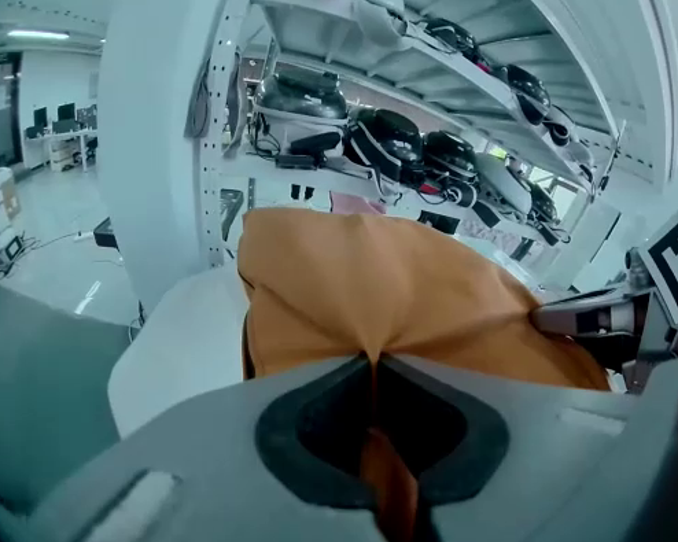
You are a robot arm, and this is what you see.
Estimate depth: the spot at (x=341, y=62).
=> 67.4 cm
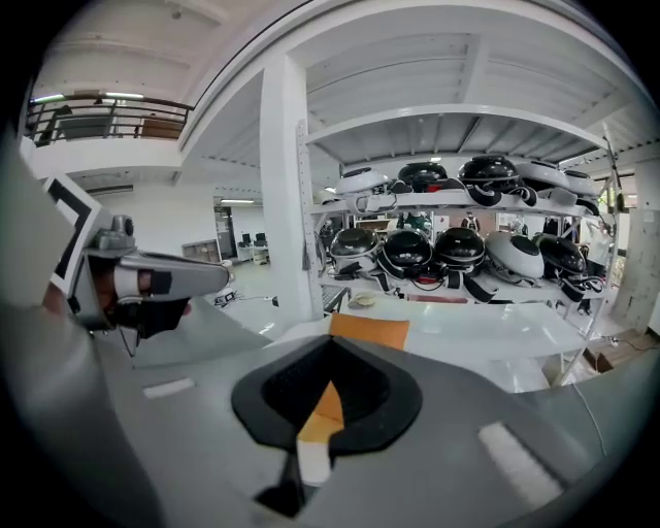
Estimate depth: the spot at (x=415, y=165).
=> 68.5 cm
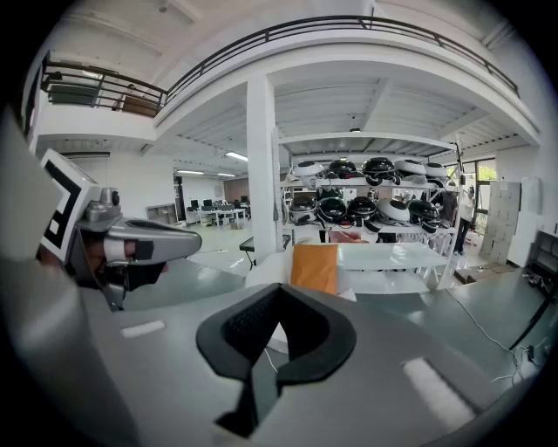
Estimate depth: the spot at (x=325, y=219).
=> 122.1 cm
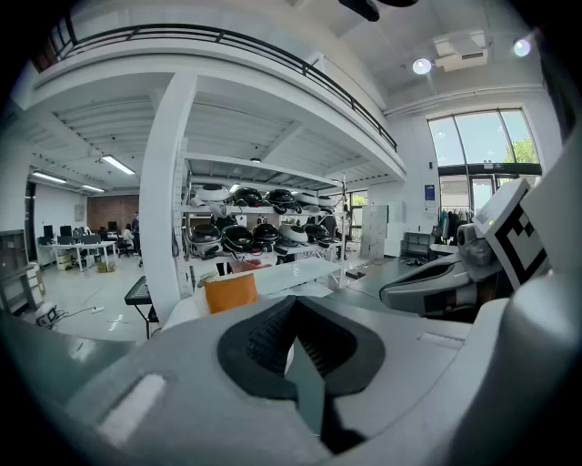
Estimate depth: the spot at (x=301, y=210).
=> 134.1 cm
